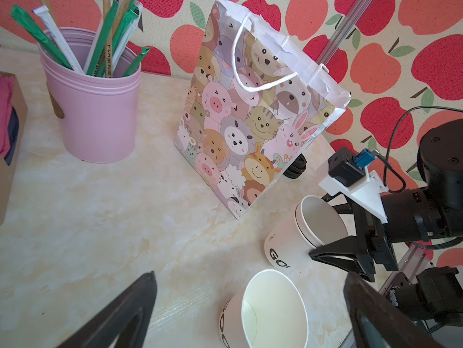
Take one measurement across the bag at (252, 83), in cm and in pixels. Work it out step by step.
Actual span ≈ 28.7 cm
Opposite edges: (183, 154), (293, 43)
Span in pixels = sqrt((293 - 183)^2 + (154 - 43)^2) = 156 px
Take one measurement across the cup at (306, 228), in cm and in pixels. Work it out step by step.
Actual span ≈ 14.5 cm
Opposite edges: (266, 255), (335, 210)
Span in pixels = sqrt((335 - 266)^2 + (255 - 210)^2) = 82 px
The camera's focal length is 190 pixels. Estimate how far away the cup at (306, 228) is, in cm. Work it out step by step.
Distance from the camera = focal length * actual span / span in pixels = 190 * 14.5 / 82 = 33.6 cm
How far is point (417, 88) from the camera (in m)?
0.633
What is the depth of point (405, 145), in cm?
67.4
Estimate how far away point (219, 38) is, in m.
0.271
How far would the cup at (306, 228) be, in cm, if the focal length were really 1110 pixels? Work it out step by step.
Distance from the camera = focal length * actual span / span in pixels = 1110 * 14.5 / 82 = 196.3 cm
